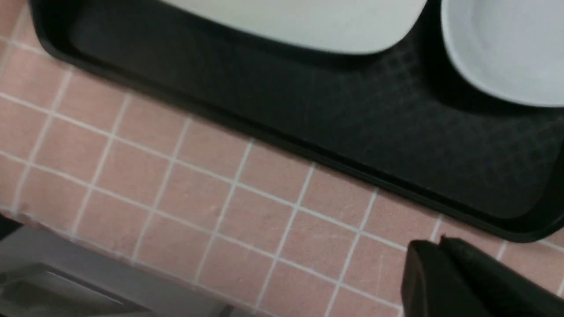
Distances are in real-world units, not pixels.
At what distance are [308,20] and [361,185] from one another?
0.416 ft

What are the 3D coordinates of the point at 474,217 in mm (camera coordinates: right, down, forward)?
(132, 37, 287)

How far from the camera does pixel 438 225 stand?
0.295 m

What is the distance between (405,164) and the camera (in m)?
0.295

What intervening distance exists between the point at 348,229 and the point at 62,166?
21.7 centimetres

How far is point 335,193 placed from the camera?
11.64 inches

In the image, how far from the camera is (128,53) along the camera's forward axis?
0.297m

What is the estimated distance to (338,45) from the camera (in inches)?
11.22

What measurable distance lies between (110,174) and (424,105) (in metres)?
0.237

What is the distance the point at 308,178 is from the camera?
0.971 ft

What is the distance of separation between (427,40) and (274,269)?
201mm

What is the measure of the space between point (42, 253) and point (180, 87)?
0.414 m

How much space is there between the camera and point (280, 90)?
0.969ft

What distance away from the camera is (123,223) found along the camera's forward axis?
0.298m

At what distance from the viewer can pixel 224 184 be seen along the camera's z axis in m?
0.297

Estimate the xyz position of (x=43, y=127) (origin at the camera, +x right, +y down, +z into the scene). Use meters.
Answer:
(-0.183, -0.029, 0.298)

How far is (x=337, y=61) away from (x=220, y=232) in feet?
0.504

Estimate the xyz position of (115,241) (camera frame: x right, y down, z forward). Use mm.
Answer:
(-130, 56, 298)
